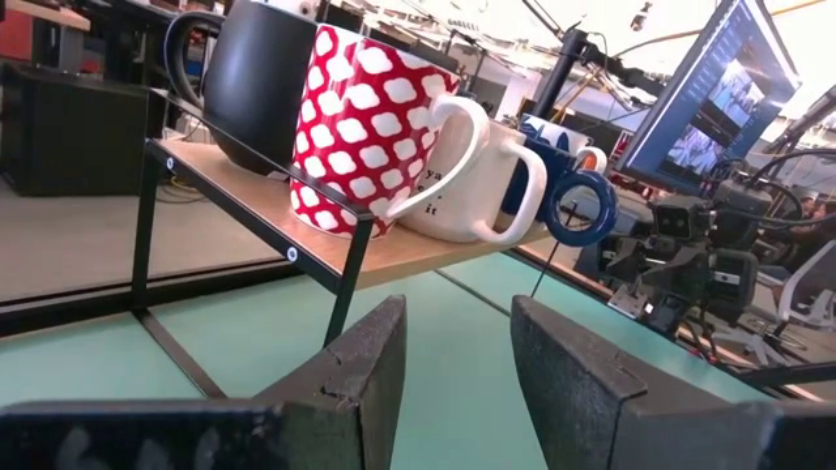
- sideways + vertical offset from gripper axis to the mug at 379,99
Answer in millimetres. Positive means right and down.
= -31, -49
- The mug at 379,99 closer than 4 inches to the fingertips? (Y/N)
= N
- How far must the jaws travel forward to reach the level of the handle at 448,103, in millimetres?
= 134
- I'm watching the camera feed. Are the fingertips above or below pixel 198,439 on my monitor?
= above
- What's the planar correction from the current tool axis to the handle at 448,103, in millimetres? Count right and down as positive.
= 3, -47
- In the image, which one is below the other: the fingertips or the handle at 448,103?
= the fingertips
